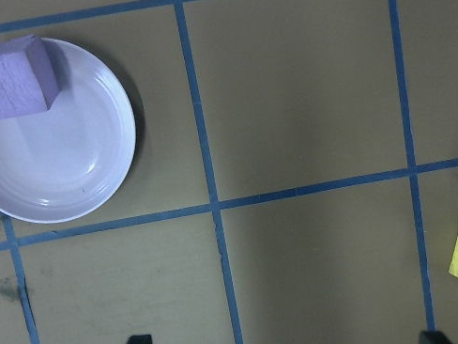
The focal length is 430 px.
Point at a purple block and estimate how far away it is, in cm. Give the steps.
Position in the image: (13, 77)
Edges: (2, 43), (25, 114)
Size in pixels = sqrt((25 - 2)^2 + (114 - 43)^2) = 75 px
Actual size ≈ 7.5 cm
Distance from the camera = focal length * actual size / size in pixels = 430 * 7.5 / 75 = 43.0 cm
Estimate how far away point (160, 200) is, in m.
0.511
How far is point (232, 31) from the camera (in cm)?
49.5
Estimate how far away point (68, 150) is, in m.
0.498
